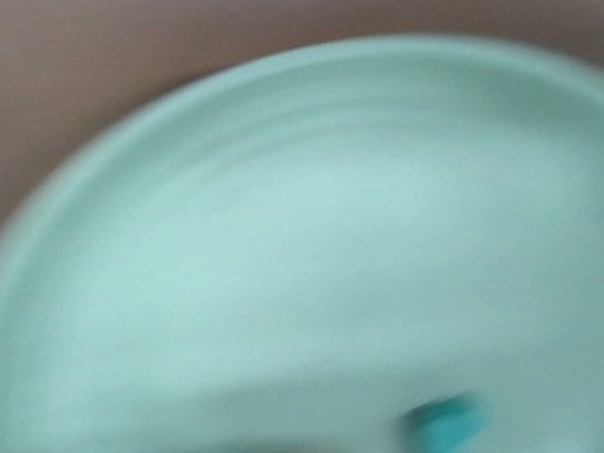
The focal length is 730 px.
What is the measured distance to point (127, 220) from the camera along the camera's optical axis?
162 millimetres

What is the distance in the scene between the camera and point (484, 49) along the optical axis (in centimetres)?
14.2

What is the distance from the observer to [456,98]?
0.157 metres

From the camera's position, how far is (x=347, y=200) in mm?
170

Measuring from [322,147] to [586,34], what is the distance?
6.7 centimetres

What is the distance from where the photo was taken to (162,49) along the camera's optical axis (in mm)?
164

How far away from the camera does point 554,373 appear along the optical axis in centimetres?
18.8

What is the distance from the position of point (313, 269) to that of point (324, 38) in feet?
0.173

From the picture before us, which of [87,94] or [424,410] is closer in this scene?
[87,94]

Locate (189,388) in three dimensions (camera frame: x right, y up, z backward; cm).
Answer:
(-2.8, -4.1, -18.2)

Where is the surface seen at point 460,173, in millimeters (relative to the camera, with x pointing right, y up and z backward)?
(37, 12, -169)

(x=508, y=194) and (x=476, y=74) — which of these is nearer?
(x=476, y=74)

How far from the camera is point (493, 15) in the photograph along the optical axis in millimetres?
166

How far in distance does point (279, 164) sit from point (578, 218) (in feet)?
0.239

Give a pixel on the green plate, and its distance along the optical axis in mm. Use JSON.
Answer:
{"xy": [309, 200], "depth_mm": 169}

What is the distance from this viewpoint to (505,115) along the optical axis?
159 mm

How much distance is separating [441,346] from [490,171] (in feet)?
0.153
